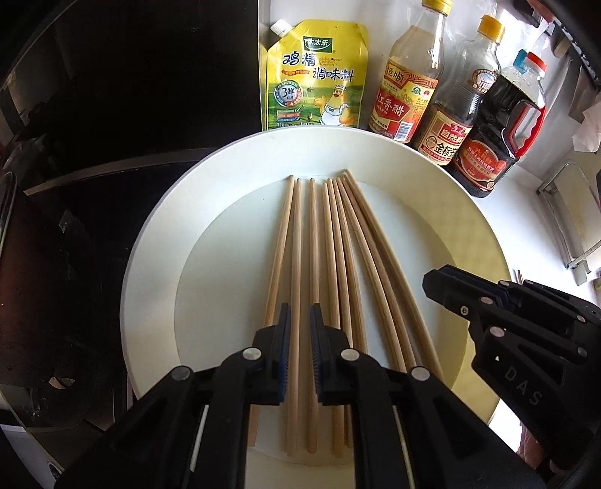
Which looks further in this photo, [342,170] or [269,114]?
[269,114]

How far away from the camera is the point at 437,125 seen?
0.222m

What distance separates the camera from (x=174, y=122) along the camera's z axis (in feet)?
0.712

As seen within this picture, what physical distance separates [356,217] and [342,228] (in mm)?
18

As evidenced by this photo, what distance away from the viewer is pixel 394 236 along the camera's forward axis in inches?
8.01

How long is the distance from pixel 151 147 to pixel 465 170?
45.0 cm

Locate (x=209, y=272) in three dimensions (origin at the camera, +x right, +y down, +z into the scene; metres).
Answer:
(-0.073, 0.017, 0.176)

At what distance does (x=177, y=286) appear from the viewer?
0.168 m

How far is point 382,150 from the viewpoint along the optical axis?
19.1 centimetres

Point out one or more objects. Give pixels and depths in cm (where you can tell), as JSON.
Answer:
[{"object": "wire rack", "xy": [567, 226]}, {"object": "black stove", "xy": [94, 169]}, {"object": "wide white bowl", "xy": [470, 233], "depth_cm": 17.2}, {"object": "soy sauce bottle", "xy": [458, 109], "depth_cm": 18.9}, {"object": "yellow seasoning pouch", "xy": [314, 75], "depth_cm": 22.4}, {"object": "vinegar bottle", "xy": [406, 90], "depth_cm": 18.7}]

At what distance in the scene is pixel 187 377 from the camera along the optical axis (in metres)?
0.063

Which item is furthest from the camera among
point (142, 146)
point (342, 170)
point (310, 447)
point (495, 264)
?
point (142, 146)

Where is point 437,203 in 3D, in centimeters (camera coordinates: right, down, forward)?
(13.5, -4.7, 19.4)

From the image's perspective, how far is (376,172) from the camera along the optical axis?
213 mm

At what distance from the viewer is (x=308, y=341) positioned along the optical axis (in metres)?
0.153

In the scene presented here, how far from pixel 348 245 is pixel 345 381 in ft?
0.431

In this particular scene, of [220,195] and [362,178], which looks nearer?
[220,195]

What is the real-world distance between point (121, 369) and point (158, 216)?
150 mm
